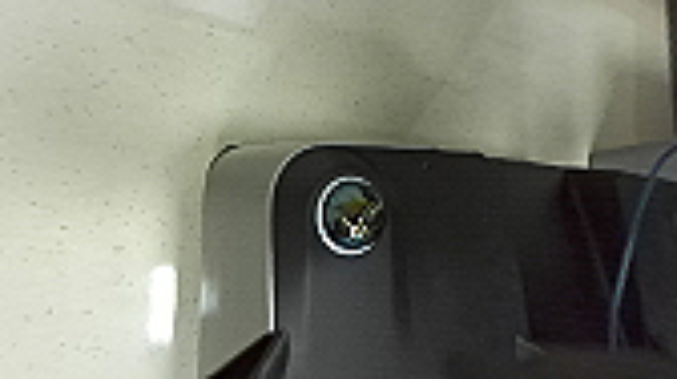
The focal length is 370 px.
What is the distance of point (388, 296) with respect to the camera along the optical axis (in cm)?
26.7

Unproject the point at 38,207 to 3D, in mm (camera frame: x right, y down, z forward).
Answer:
(-352, 22, 430)

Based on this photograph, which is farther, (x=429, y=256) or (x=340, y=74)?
(x=340, y=74)

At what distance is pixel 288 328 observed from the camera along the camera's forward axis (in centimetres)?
23.3

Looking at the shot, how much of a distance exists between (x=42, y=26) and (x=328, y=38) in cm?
37.7

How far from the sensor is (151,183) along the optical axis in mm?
478

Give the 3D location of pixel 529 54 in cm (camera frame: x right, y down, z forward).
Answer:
(44.6, -31.4, 85.3)

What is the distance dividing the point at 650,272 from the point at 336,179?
0.412 m

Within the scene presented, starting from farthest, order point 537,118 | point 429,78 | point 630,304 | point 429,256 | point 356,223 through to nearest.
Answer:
point 537,118
point 429,78
point 630,304
point 429,256
point 356,223

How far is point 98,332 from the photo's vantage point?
1.450 ft

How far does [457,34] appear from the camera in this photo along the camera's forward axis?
0.741m

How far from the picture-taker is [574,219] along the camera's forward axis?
45.1 centimetres

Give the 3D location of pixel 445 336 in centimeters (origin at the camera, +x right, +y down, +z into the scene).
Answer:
(8.2, 11.2, 28.0)

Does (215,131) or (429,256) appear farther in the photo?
(215,131)

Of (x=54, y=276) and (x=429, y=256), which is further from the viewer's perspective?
(x=54, y=276)

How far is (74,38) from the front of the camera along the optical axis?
1.466 ft

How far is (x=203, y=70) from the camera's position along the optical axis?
0.508m

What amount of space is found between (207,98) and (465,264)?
398mm

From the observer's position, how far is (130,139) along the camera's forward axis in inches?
18.53

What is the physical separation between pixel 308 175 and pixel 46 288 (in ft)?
1.258

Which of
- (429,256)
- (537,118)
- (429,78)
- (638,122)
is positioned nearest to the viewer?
(429,256)

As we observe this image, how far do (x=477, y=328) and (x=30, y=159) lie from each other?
0.513m

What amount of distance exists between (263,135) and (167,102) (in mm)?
133
